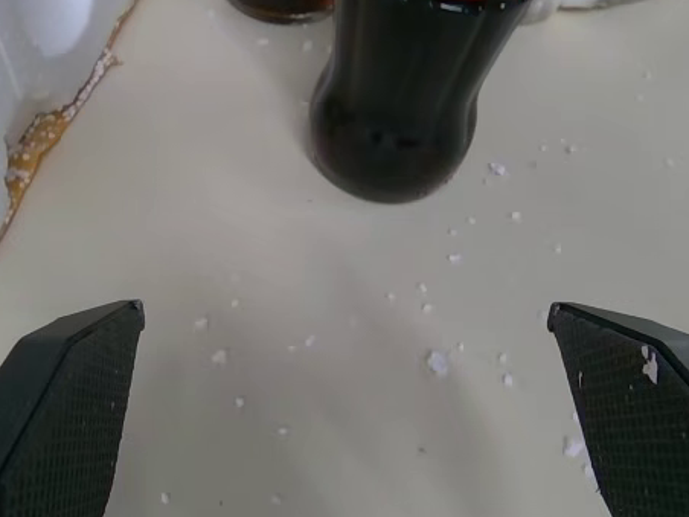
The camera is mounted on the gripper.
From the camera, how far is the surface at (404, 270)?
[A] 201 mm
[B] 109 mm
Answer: [A] 201 mm
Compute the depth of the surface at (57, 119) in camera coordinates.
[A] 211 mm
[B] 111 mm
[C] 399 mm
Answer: [A] 211 mm
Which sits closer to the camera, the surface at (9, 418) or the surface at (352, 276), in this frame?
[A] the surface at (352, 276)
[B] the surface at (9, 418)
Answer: [B] the surface at (9, 418)
